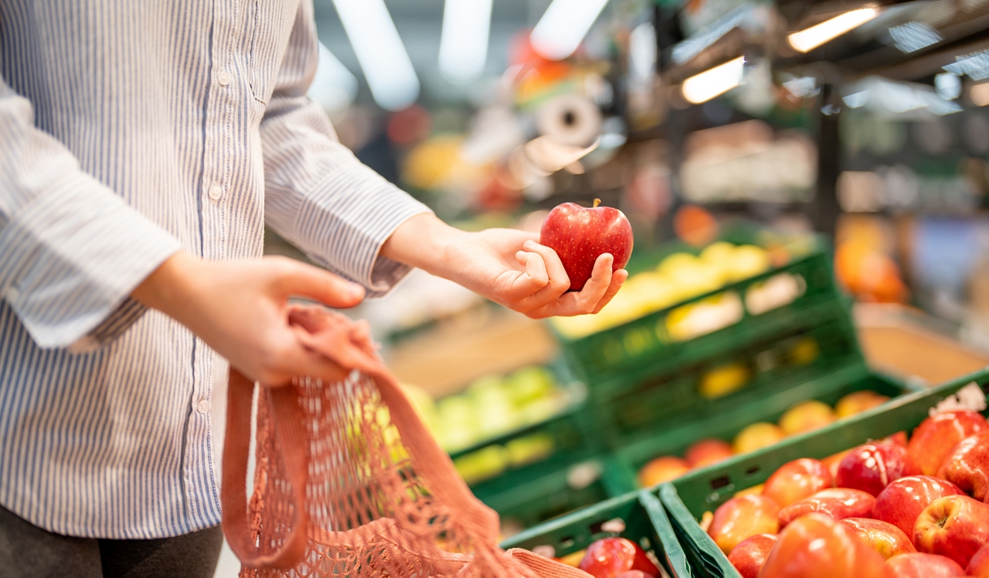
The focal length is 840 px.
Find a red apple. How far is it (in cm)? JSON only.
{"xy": [830, 504], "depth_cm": 69.3}
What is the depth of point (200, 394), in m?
0.603
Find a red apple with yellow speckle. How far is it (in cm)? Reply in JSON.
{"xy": [586, 239], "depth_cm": 72.2}
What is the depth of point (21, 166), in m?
0.479
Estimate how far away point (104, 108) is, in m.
0.540
